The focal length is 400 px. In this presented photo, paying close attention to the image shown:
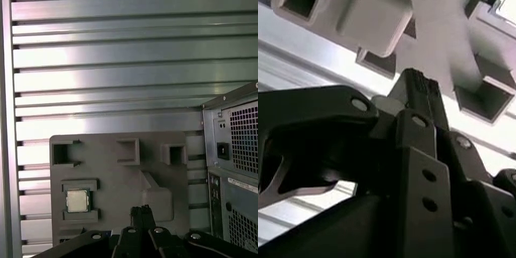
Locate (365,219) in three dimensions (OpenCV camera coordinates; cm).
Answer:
(-0.5, 1.9, 8.3)

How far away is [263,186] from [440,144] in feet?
0.190

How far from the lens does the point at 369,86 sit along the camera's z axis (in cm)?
36.3

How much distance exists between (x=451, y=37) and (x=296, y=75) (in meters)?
0.141

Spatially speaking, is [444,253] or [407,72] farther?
[407,72]

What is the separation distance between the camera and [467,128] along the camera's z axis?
38.5 cm

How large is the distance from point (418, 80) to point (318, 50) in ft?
0.666

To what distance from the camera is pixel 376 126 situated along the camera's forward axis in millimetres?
125

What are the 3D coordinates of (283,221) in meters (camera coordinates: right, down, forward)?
(-0.119, 0.106, 0.461)

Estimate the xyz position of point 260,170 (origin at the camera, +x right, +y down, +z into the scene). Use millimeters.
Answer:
(-25, 8, 79)

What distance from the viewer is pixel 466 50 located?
1.101ft

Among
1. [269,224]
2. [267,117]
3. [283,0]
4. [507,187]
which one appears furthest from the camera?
[269,224]

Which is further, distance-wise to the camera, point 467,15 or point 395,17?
point 467,15

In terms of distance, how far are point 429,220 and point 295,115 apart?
43mm

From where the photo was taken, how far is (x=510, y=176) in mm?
121

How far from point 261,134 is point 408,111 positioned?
0.178ft

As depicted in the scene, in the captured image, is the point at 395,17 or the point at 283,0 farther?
the point at 283,0

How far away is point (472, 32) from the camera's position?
0.326 meters

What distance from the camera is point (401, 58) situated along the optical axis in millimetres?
340

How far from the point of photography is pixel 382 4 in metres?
0.177

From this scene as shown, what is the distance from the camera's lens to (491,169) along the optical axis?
41.3cm

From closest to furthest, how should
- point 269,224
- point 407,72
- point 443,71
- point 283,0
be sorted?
point 407,72
point 283,0
point 443,71
point 269,224

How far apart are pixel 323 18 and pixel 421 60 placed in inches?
3.49
